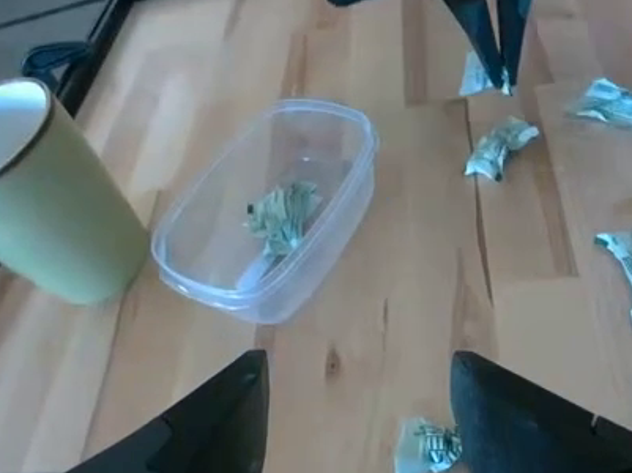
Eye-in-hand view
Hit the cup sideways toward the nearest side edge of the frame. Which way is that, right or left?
Left
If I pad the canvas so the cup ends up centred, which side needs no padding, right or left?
Right
